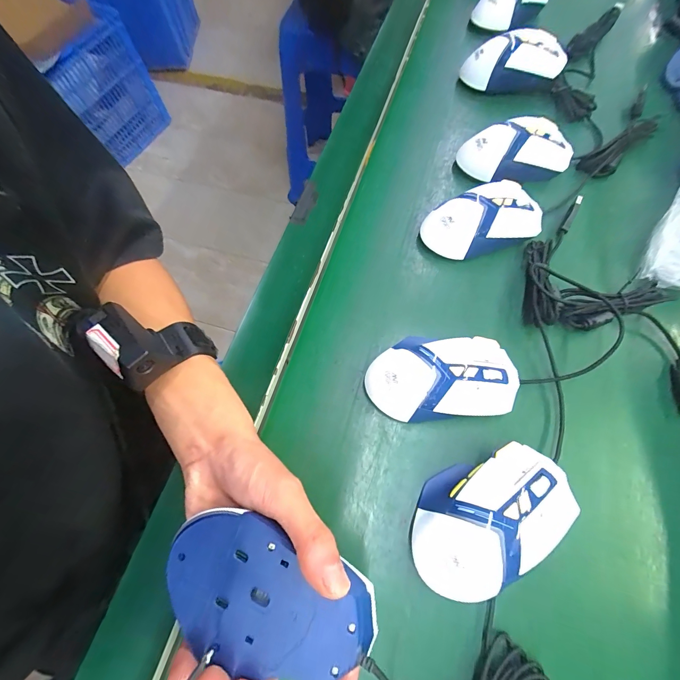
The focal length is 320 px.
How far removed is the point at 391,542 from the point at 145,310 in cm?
27.2

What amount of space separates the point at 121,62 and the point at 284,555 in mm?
2409

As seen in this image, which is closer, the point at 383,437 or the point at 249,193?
the point at 383,437

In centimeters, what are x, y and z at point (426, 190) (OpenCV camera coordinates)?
(10.0, -17.4, 37.7)

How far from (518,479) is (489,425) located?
0.187 ft

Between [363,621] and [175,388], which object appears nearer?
[363,621]

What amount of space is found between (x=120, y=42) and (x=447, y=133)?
6.955 ft

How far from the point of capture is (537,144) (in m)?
0.360

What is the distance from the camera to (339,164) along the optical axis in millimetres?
1384

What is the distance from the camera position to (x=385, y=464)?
10.48 inches

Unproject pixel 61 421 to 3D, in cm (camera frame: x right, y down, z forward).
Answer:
(-18.9, 5.5, 22.0)

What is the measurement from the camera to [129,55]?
5.422ft

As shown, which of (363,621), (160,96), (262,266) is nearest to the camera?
(363,621)

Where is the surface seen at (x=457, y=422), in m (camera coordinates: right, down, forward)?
(0.101, 0.070, 0.278)

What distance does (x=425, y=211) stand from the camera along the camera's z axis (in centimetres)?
37.1

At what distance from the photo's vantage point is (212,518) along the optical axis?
0.186m

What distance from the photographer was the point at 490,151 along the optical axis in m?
0.367

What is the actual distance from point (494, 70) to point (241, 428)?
0.553 meters

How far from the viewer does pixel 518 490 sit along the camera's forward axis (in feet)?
0.720

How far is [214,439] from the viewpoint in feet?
0.749

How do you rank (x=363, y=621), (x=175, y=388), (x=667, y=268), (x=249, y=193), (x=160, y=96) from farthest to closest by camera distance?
(x=160, y=96) → (x=249, y=193) → (x=667, y=268) → (x=175, y=388) → (x=363, y=621)

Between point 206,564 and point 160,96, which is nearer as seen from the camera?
point 206,564

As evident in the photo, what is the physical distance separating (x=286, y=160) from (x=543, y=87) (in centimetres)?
117.9
